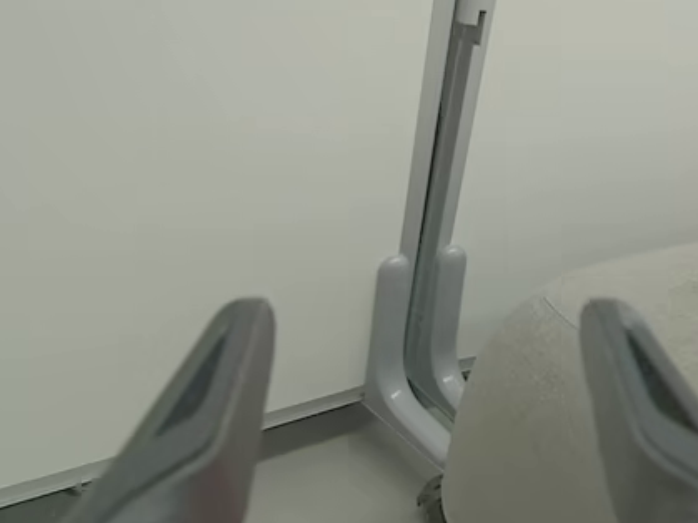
[request] depth of the point at (0, 438)
Tell me briefly.
[reply] Looks like 72.9cm.
[request] I'd like the distance from the camera to the point at (150, 327). Tell me briefly.
[reply] 75.9cm.
[request] Tell me which of the point at (347, 229) and the point at (47, 10) is more distant from the lens. Answer in a sentence.
[reply] I'd go with the point at (347, 229).
[request] For this image, determine the depth of the point at (373, 422). Tell me briefly.
[reply] About 100.3cm.
[request] distance camera the point at (210, 59)
Tell me briefly.
[reply] 68.4cm or so.
[request] Check: the point at (185, 312) nearer than 42cm to camera? Reply YES or NO.
[reply] NO
[request] Any idea how far the point at (373, 422) is from the point at (47, 10)? Tell me briefly.
[reply] Approximately 59.8cm.
